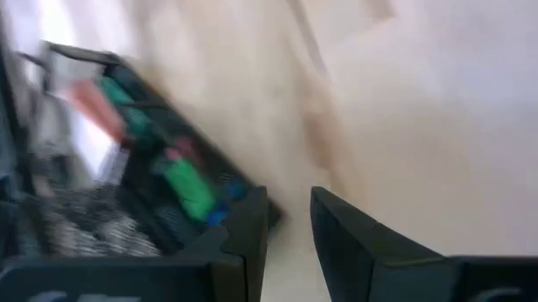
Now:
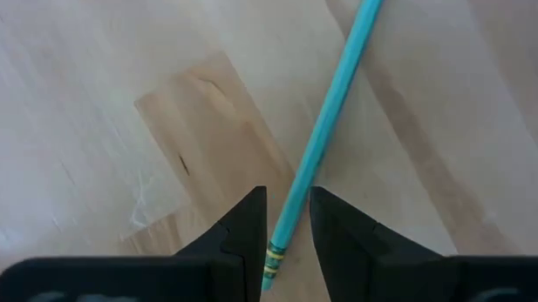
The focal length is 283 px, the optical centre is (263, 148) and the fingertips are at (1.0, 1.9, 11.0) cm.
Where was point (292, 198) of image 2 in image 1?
out of view
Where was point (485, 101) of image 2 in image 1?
out of view
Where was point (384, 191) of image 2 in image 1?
out of view
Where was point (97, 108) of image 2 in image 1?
[529, 146]
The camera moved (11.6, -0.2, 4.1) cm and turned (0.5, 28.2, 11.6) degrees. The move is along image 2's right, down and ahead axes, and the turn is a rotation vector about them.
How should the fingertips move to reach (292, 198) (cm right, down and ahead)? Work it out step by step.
In image 1: out of view, so can't triangulate
Depth by eye ≈ 12.1 cm
Right of the camera = (x − centre x) × depth ÷ focal length = (292 − 263) × 12.1 ÷ 283 = 1.2 cm
Down from the camera = (y − centre y) × depth ÷ focal length = (198 − 148) × 12.1 ÷ 283 = 2.1 cm
From the fingertips = (right, down, depth) − fingertips = (1.2, 2.1, 12.1) − (1.0, 1.9, 11.0) = (0.2, 0.2, 1.1) cm
Between the fingers? maybe
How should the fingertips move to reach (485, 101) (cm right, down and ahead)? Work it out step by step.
In image 1: out of view, so can't triangulate
Depth by eye ≈ 11.8 cm
Right of the camera = (x − centre x) × depth ÷ focal length = (485 − 263) × 11.8 ÷ 283 = 9.3 cm
Down from the camera = (y − centre y) × depth ÷ focal length = (101 − 148) × 11.8 ÷ 283 = -2.0 cm
From the fingertips = (right, down, depth) − fingertips = (9.3, -2.0, 11.8) − (1.0, 1.9, 11.0) = (8.3, -3.9, 0.8) cm
Between the fingers? no
